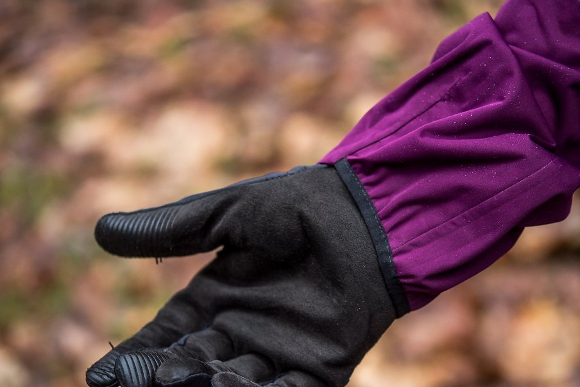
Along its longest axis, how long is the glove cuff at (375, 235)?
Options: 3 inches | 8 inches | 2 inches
3 inches

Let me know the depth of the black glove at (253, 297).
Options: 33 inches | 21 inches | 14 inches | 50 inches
21 inches

